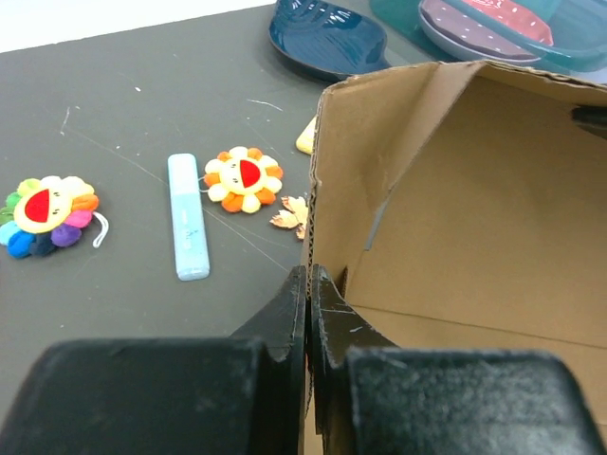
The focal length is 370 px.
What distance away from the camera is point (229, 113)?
39.1cm

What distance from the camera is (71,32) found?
0.434 m

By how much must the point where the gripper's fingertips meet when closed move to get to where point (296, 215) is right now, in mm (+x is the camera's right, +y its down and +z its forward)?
(-11, -30, 168)

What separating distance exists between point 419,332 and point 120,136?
31.5 cm

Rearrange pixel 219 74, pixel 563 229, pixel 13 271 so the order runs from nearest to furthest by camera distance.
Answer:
pixel 563 229 → pixel 13 271 → pixel 219 74

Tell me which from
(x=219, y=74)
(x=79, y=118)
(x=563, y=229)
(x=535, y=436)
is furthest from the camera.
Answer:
(x=219, y=74)

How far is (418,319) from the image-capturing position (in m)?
0.264

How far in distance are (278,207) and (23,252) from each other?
191mm

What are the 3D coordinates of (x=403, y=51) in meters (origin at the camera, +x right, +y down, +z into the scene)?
(0.135, -0.251, 0.524)

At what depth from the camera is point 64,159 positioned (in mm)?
323

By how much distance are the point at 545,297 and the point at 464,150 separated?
13.2 cm

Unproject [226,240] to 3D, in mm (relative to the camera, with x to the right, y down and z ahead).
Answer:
(-66, 10, 299)

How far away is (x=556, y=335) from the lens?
0.263 meters

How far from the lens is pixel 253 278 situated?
283mm

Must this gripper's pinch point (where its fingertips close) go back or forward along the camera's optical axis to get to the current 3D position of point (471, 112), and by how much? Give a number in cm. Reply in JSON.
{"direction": "forward", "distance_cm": 2.2}

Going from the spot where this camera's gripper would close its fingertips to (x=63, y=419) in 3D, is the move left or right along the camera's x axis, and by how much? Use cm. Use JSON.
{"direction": "left", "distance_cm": 2.1}

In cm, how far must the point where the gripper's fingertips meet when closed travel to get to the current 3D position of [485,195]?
12.0

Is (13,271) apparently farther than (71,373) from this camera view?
Yes

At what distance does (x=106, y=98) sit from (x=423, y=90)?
0.354 metres

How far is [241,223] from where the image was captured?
0.310m

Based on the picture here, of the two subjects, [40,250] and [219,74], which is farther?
[219,74]

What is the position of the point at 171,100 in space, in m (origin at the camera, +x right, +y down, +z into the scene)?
(-0.145, -0.136, 0.389)

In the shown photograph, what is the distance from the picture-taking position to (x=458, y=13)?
0.501 meters

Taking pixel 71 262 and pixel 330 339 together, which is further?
pixel 71 262

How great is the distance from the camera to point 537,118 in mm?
167

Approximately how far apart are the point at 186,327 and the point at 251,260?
0.070 meters

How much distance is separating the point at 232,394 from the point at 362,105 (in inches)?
4.92
